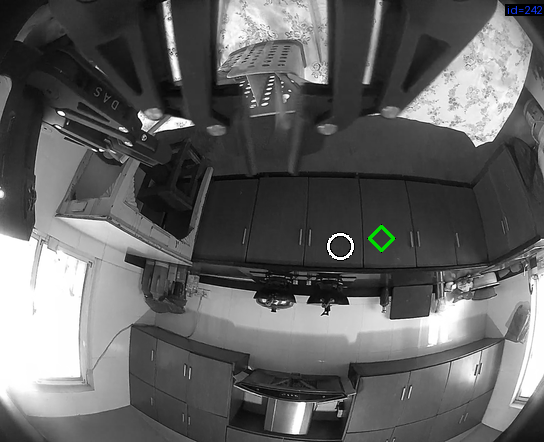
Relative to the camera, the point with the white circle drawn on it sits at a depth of 125.6 cm.
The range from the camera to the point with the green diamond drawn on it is 121.6 cm.
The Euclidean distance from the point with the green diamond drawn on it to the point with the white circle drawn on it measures 28.0 cm.
